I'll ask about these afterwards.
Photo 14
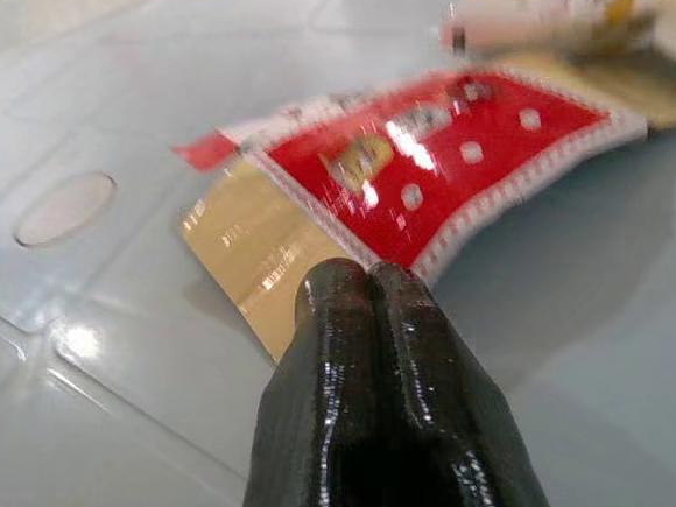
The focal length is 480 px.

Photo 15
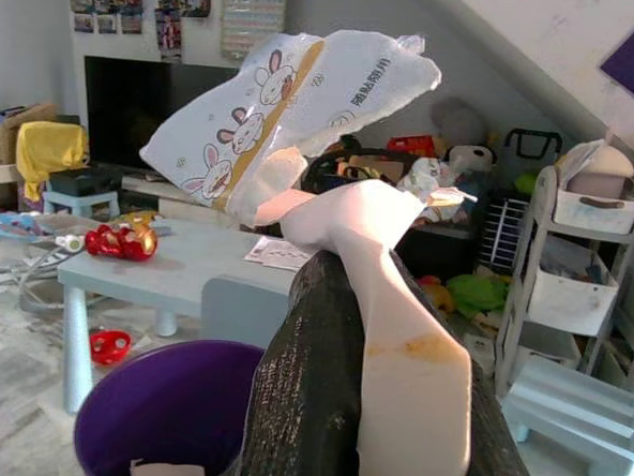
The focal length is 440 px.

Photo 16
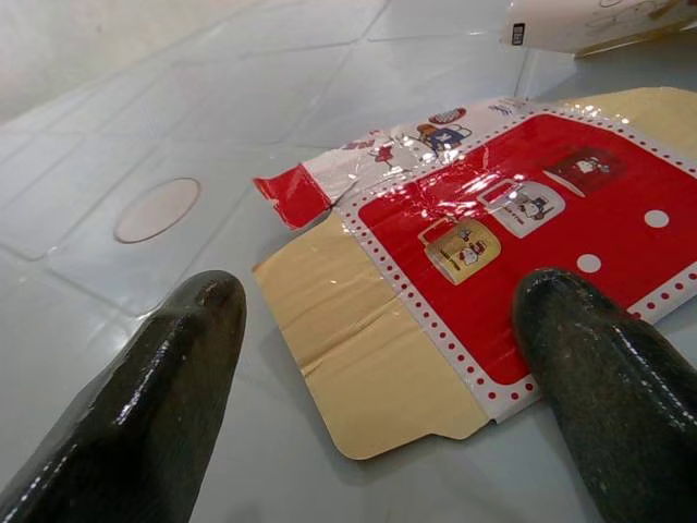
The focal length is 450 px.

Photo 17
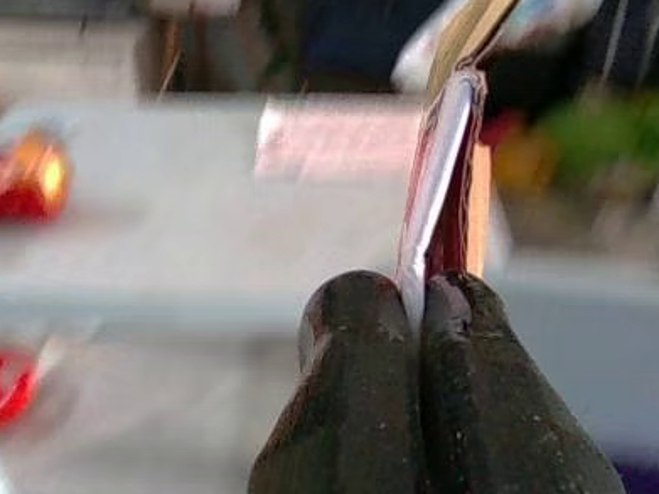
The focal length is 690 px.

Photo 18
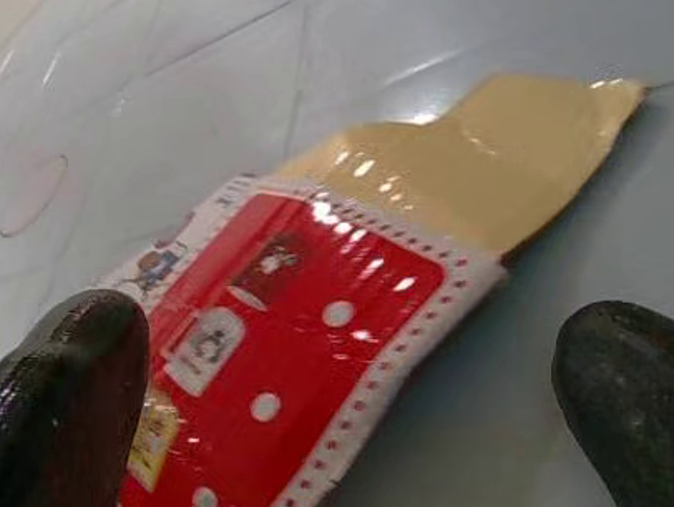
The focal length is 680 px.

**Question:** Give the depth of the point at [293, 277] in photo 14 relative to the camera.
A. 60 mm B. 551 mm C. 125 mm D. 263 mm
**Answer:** C

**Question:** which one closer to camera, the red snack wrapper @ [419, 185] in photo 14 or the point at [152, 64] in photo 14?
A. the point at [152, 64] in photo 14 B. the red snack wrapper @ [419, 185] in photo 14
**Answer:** B

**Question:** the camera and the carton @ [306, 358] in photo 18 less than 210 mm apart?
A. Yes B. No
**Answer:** A

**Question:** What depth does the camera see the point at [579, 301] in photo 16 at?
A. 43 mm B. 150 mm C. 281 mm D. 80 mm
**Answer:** D

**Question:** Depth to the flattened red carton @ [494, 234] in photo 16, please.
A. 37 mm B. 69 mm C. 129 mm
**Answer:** C

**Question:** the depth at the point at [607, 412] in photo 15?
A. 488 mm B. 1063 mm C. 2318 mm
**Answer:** B

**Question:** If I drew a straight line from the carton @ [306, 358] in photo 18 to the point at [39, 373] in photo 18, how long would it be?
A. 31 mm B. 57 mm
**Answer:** B

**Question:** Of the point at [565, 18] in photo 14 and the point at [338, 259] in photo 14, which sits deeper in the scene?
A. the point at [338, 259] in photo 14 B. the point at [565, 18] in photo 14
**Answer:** B

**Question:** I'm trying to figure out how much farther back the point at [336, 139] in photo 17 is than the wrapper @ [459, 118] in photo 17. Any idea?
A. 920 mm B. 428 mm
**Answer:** A

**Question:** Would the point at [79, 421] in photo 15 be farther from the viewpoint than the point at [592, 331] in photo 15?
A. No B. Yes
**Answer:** A

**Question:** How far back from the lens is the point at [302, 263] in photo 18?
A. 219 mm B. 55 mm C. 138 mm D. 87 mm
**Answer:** C

